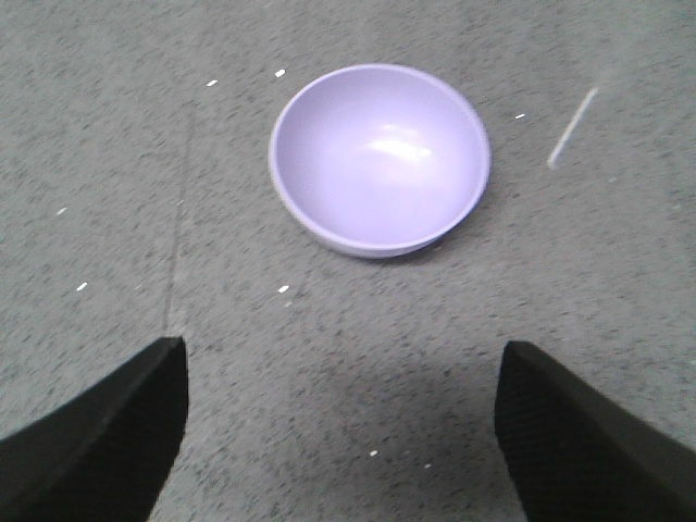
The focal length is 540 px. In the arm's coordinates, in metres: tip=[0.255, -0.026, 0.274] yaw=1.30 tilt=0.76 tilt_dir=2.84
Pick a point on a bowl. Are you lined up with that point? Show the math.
Bowl: pixel (381, 151)
Going straight down, the gripper lands at: (329, 431)
Gap right in the picture ≈ 0.032 m
Gap up in the picture ≈ 0.184 m
Picture right, in the arm's axes = (cos(yaw), sin(yaw)) = (cos(1.30), sin(1.30)) = (0.267, 0.964)
Picture up, in the arm's axes = (-sin(yaw), cos(yaw)) = (-0.964, 0.267)
Move = gap right · picture right + gap up · picture up = 0.032 · (0.267, 0.964) + 0.184 · (-0.964, 0.267) = (-0.169, 0.080) m
Target = tip + move = (0.255, -0.026) + (-0.169, 0.080) = (0.086, 0.054) m
Length of the move = √((-0.169)² + 0.080²) = 0.187 m
Lined up (within 0.02 m)? 0.187 ≥ 0.02, so no
